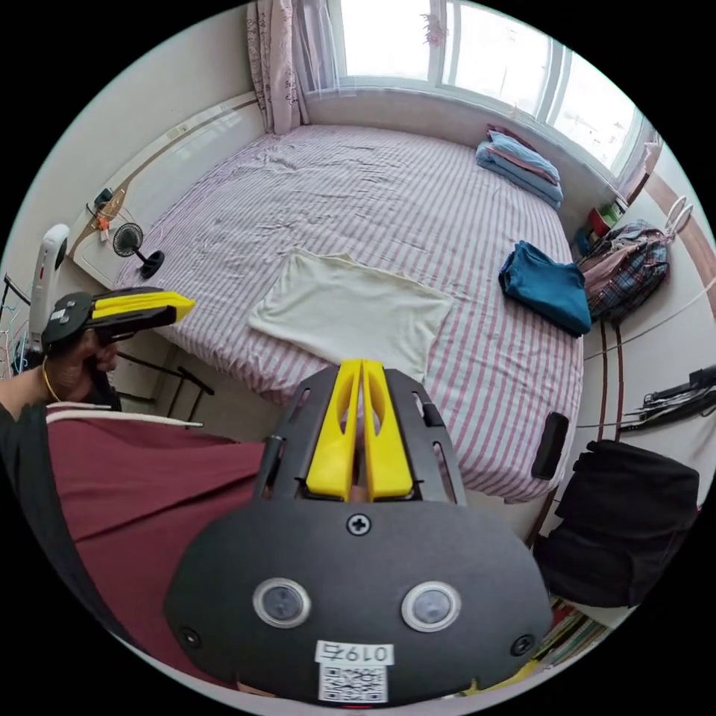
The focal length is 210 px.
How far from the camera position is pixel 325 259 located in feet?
1.873

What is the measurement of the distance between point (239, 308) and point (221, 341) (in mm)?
115

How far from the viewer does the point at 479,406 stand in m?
0.444

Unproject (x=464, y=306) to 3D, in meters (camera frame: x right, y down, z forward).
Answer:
(0.287, -0.157, 0.528)

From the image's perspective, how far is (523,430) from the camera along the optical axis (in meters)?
0.423

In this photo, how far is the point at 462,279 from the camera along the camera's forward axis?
1.802 ft

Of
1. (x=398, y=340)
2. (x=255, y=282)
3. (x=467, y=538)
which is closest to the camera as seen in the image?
(x=467, y=538)

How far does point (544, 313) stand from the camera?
46.4 centimetres

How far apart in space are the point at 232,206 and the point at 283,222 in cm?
39.0

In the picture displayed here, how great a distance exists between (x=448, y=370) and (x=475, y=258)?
40.5cm

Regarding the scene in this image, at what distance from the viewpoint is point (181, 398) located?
1031 millimetres

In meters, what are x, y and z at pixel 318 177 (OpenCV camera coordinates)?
(-0.203, -0.879, 0.743)

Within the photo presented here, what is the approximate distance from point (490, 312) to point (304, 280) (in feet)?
1.754

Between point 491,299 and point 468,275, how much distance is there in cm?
10.2

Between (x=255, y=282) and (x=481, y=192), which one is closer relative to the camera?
(x=255, y=282)

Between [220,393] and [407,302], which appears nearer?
[407,302]

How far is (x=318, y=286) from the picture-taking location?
21.65 inches

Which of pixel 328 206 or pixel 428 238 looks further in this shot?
pixel 328 206

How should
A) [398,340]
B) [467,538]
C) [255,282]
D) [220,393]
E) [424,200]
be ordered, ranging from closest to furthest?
[467,538], [398,340], [255,282], [424,200], [220,393]

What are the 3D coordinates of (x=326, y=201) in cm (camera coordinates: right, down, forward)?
(-14.0, -64.8, 68.6)

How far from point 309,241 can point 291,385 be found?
0.481m

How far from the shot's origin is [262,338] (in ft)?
1.718

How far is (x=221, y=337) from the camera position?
1.754ft
